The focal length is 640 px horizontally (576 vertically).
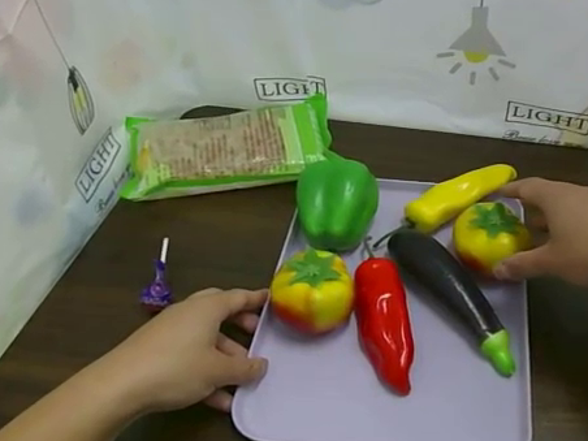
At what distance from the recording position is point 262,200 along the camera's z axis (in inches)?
26.91

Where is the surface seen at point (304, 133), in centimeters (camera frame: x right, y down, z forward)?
(1.3, -10.2, 68.8)

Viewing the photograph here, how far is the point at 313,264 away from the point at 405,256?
92 mm

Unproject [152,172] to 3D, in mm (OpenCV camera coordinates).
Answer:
(-139, -54, 675)

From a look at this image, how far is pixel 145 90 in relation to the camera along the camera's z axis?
0.738 meters

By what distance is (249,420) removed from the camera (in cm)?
47.9

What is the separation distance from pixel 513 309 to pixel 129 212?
1.319 feet

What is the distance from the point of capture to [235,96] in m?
0.766

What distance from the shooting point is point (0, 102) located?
1.627ft

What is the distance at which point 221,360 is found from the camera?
46.4 centimetres

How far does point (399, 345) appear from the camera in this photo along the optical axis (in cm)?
48.1

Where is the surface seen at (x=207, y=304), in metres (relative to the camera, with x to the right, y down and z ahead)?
(-0.061, 0.068, 0.485)

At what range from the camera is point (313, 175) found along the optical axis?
1.882 ft

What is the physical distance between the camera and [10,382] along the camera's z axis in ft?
1.844

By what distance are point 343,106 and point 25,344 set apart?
412 millimetres
